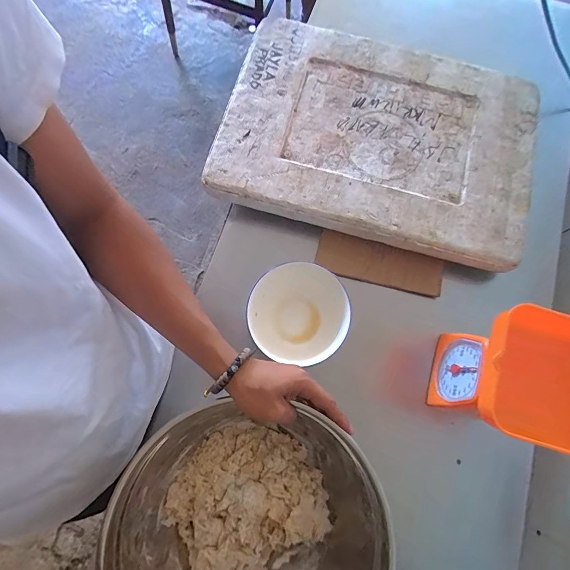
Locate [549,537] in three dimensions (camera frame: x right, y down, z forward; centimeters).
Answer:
(45.3, 43.3, 59.4)

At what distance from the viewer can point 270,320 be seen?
0.57 metres

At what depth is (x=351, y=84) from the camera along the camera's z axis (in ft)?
2.12

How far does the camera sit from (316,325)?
1.834 feet

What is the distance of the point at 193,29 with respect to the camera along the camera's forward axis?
1.76 metres

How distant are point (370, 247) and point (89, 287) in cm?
44.7

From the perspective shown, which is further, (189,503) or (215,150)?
(215,150)

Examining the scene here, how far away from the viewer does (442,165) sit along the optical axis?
0.61m

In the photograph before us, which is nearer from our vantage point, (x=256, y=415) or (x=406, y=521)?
(x=256, y=415)

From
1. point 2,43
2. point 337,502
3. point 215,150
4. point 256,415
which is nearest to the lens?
point 2,43

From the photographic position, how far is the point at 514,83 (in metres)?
0.64

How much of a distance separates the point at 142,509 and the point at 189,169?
1352 millimetres

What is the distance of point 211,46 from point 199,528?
6.603 feet

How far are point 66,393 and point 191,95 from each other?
1.63 metres

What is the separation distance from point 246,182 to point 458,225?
364 millimetres

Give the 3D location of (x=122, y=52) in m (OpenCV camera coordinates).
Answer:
(-0.797, -1.141, 1.699)

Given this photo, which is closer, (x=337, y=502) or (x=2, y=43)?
(x=2, y=43)

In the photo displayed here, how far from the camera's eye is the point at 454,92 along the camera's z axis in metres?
0.66

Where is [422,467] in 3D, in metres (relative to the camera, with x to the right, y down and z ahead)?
(0.227, 0.303, 0.575)

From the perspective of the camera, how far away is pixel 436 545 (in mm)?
529

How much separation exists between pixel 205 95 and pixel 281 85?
1143mm

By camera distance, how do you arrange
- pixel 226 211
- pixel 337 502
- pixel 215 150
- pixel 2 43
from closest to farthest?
pixel 2 43 → pixel 337 502 → pixel 215 150 → pixel 226 211

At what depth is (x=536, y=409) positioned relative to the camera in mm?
424
